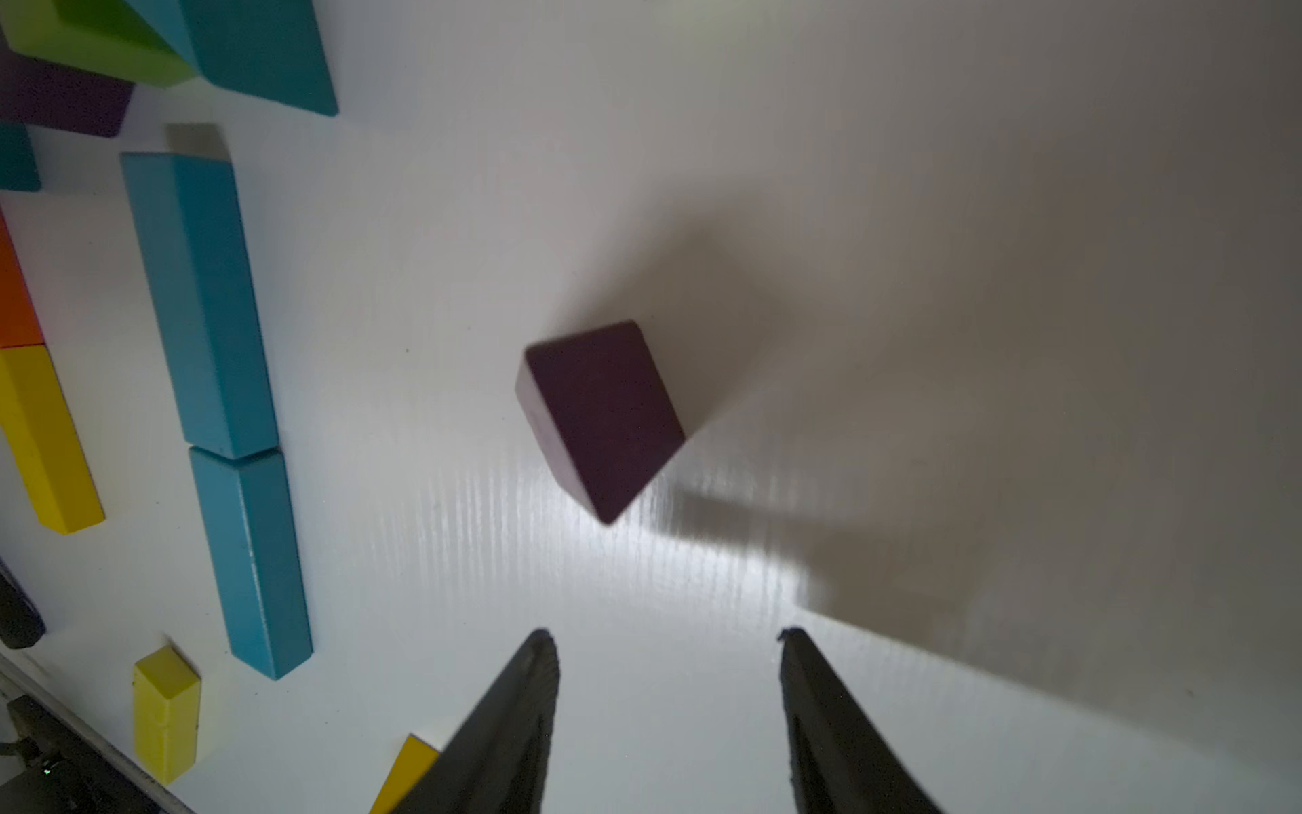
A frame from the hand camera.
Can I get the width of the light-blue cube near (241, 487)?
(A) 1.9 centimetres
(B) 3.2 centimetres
B
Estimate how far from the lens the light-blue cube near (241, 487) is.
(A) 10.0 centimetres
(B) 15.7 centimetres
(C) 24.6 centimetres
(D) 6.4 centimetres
B
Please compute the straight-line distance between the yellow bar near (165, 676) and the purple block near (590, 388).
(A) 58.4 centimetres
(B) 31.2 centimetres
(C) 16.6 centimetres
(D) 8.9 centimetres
B
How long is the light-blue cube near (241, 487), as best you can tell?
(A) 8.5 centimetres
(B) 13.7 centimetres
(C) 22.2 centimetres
A
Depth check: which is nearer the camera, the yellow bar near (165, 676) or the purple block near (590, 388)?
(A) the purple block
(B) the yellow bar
A
